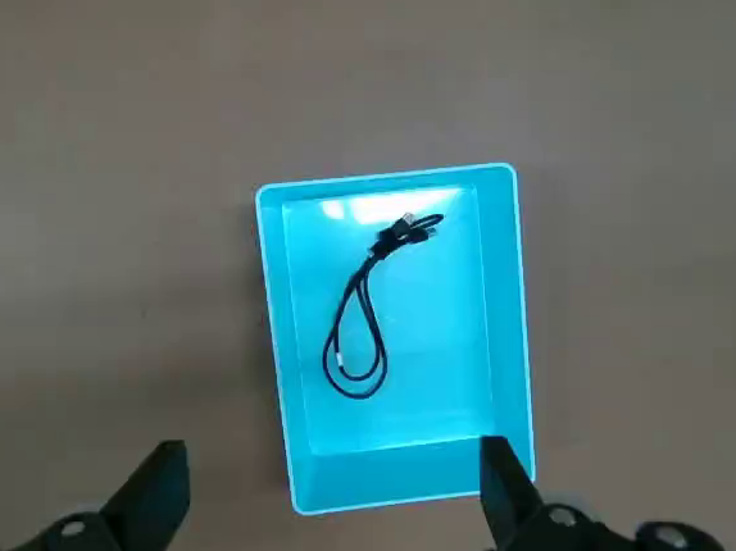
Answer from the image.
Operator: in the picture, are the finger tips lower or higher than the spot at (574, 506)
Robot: Higher.
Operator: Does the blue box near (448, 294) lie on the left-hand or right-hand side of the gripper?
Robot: Right.
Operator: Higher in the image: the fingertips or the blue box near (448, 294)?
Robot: The blue box near (448, 294).
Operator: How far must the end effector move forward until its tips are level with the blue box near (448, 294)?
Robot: 41.3 centimetres.
